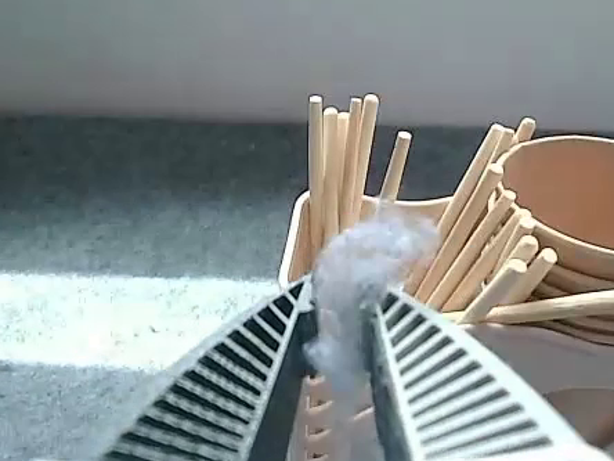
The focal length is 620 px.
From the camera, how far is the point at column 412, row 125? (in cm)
52.7 cm
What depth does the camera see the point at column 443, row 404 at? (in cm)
9.4 cm
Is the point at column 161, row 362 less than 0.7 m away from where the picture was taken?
yes
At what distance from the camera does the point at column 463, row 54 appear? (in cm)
47.9 cm
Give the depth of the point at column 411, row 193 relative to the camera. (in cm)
46.9 cm
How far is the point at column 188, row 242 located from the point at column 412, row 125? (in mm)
217 mm
